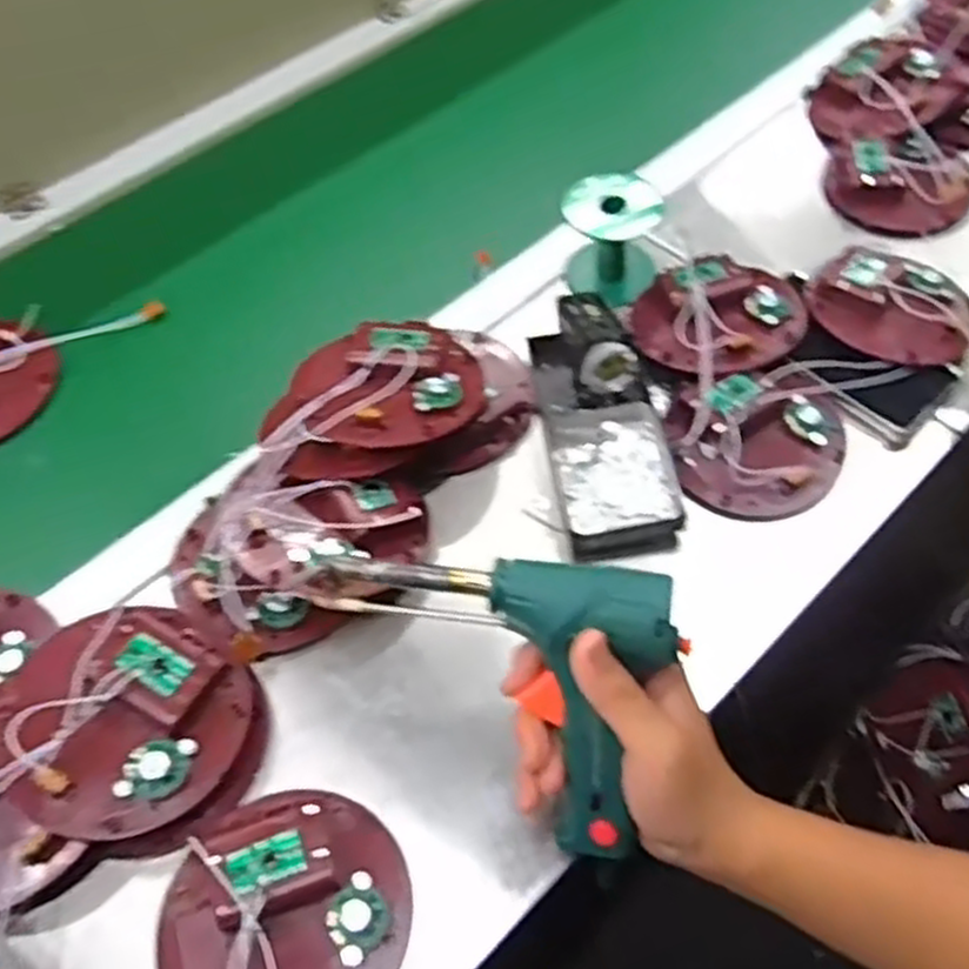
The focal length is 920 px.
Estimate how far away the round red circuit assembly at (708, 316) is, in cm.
64.8
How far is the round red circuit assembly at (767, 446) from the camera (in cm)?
60.7
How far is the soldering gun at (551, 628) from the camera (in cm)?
44.9
